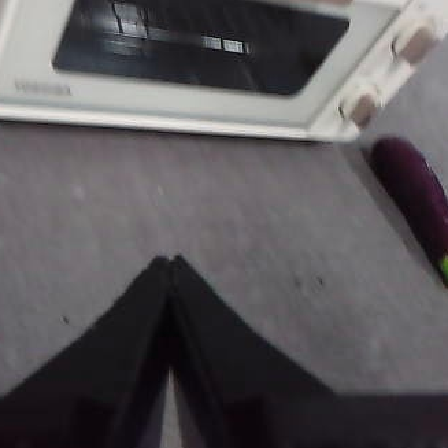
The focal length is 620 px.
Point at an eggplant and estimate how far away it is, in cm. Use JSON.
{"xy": [399, 165], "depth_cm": 60.4}
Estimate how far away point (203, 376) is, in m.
0.084
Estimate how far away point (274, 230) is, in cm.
50.9
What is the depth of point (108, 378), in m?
0.082
